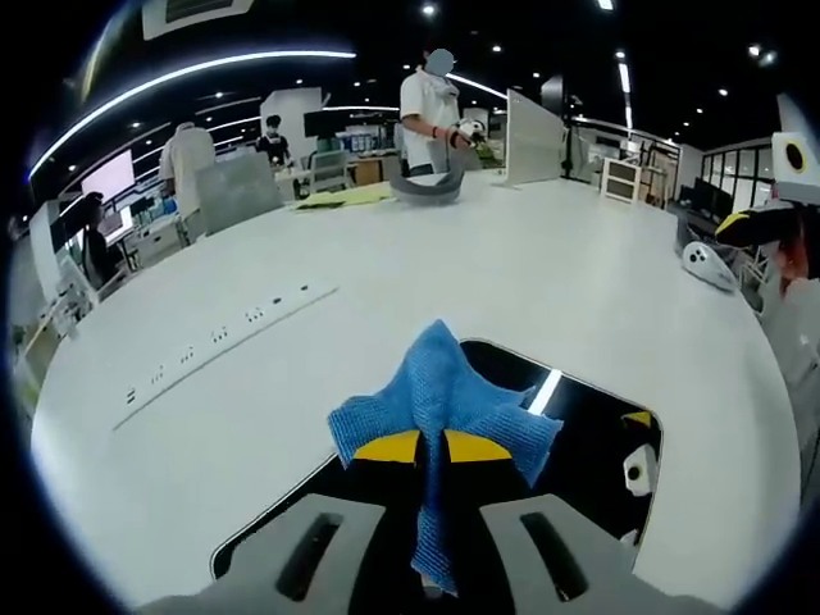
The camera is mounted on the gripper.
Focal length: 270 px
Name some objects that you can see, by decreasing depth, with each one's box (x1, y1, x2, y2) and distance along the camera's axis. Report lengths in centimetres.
- computer monitor: [304, 110, 350, 138], 290.0 cm
- office chair: [309, 150, 351, 193], 246.7 cm
- yellow paper: [299, 182, 392, 209], 71.6 cm
- gray curved object: [390, 168, 464, 205], 54.3 cm

